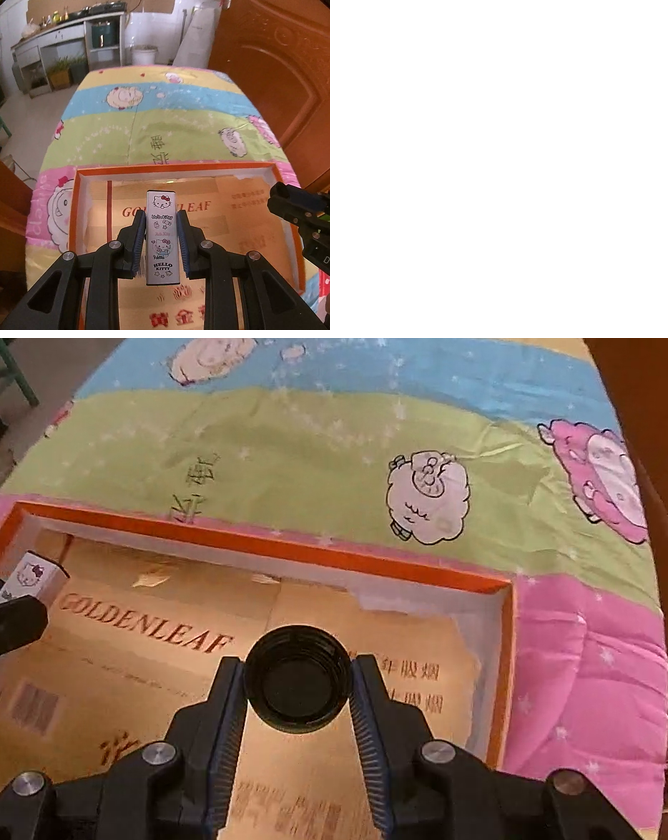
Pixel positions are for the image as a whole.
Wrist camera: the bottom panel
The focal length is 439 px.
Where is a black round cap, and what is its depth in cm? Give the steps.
Location: (299, 676)
Endpoints: (297, 625), (297, 734)
Apparent size = 734 − 625 = 109 px
Real size ≈ 3.2 cm
Distance = focal length × real size / apparent size = 439 × 3.2 / 109 = 12.9 cm
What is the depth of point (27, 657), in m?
0.221
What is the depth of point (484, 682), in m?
0.176
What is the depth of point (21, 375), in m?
1.293
